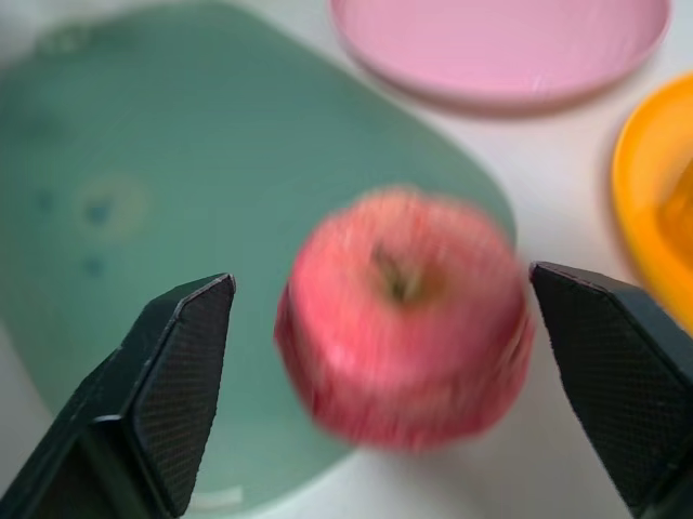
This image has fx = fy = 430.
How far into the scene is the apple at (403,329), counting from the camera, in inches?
~3.9 in
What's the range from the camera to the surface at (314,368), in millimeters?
~104 mm
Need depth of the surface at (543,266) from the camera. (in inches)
~3.8 in
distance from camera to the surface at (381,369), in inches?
~3.8 in
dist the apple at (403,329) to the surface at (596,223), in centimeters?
~13.6 cm
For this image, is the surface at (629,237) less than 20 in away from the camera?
yes
